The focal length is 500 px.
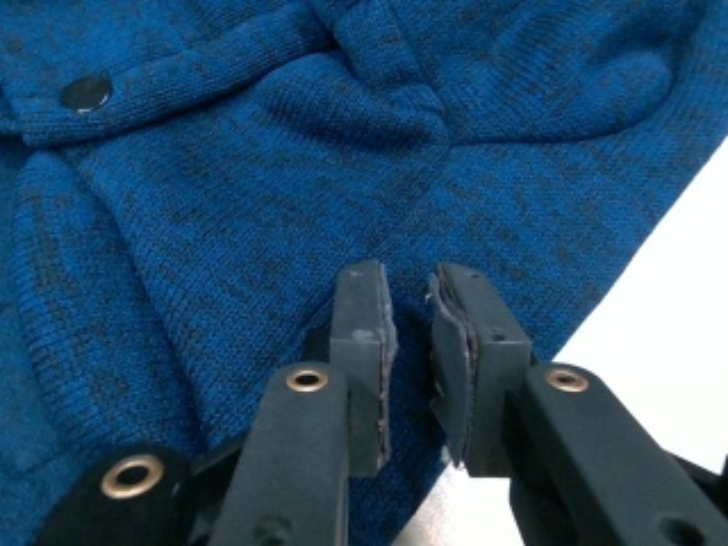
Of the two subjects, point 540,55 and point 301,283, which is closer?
point 301,283

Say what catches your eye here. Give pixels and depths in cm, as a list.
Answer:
- snap button (87,92): 11.8 cm

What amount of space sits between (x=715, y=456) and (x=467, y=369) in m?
0.07

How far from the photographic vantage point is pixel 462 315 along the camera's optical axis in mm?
78

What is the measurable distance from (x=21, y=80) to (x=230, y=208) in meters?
0.07

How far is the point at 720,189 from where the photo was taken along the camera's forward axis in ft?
0.48

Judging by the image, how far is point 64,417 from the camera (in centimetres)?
7.6

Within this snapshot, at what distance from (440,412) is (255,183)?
2.26 inches

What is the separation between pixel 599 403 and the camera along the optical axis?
6.2 cm

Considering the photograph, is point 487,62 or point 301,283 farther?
point 487,62

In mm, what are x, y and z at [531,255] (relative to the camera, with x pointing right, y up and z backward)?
(33, 3, -99)

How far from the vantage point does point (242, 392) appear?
3.25 inches

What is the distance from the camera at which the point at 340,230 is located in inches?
3.87

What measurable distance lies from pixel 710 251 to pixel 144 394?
5.77 inches

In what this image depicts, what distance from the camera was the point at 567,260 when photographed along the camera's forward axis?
0.10 m

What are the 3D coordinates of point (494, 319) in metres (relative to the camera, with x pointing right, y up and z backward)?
(0.020, -0.007, -0.075)

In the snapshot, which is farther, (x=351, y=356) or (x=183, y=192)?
(x=183, y=192)

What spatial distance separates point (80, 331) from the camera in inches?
3.30
